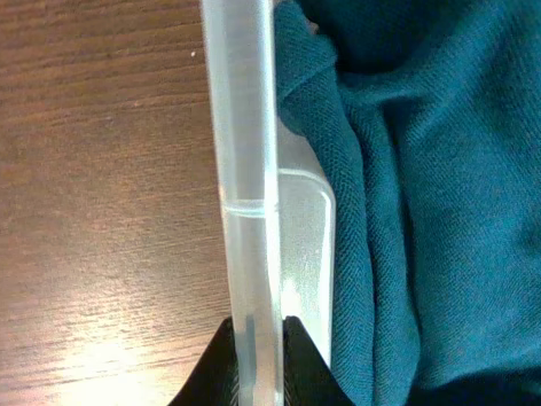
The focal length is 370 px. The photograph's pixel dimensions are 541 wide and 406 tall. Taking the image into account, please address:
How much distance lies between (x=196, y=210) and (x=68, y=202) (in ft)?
0.230

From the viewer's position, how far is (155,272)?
0.221 meters

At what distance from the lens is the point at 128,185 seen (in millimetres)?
200

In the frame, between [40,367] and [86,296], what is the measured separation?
0.068m

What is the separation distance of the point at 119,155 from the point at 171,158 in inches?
1.05

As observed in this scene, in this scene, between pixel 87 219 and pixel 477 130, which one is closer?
pixel 477 130

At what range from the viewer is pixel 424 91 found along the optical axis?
0.500 ft

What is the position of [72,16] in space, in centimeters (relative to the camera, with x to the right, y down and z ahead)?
(-9.1, -8.6, 16.9)

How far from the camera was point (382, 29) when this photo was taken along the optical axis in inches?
6.21

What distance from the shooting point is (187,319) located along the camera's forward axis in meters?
0.235

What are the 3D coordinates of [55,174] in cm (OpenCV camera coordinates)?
(-11.4, -1.5, 19.6)

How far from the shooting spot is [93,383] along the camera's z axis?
0.250m

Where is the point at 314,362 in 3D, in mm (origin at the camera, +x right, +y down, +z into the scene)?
(8, 30, 69)

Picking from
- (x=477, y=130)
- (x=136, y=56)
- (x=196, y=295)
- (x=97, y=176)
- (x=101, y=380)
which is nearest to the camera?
(x=477, y=130)

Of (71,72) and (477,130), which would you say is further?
(71,72)

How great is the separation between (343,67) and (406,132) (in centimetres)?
3.9

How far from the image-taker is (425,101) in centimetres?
15.4

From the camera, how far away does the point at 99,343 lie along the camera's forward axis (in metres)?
0.237

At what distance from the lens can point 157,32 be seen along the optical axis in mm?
174

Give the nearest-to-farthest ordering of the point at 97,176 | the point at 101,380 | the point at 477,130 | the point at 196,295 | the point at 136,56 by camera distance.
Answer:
the point at 477,130
the point at 136,56
the point at 97,176
the point at 196,295
the point at 101,380

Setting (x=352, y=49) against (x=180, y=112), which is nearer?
(x=352, y=49)

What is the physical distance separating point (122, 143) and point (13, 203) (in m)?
0.071

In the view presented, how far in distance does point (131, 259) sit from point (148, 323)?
47mm
